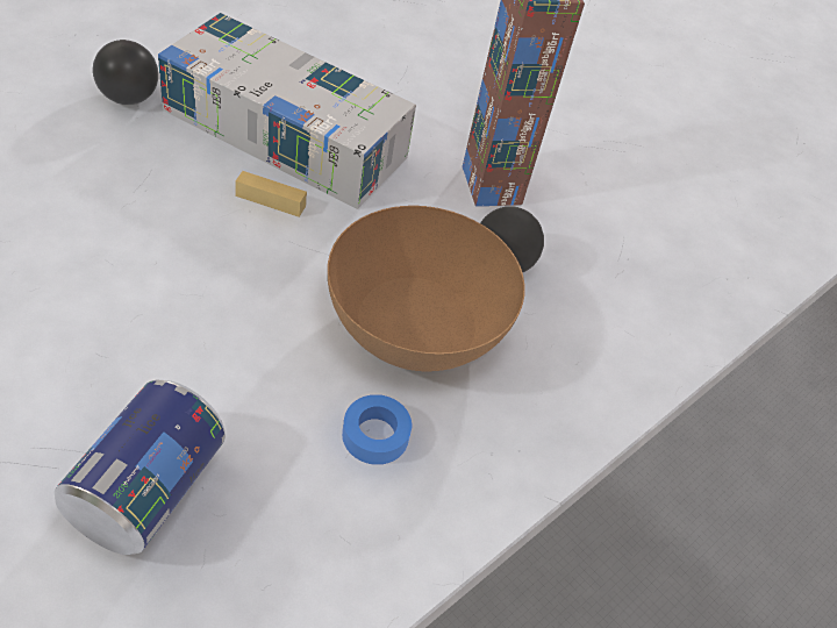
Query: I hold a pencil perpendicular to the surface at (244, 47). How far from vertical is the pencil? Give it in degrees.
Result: 0°
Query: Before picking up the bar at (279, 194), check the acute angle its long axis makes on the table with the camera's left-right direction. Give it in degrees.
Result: 18°
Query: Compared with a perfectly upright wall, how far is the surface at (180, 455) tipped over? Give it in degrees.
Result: 41°
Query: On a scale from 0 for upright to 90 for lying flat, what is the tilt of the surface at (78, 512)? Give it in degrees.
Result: 0°
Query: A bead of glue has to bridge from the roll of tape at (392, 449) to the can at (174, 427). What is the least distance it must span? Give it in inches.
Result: 4 inches
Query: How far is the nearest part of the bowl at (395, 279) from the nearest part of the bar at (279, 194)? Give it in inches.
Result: 4 inches
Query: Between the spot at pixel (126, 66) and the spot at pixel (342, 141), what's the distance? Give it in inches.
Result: 10 inches
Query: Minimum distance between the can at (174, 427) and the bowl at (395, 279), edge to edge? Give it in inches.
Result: 5 inches
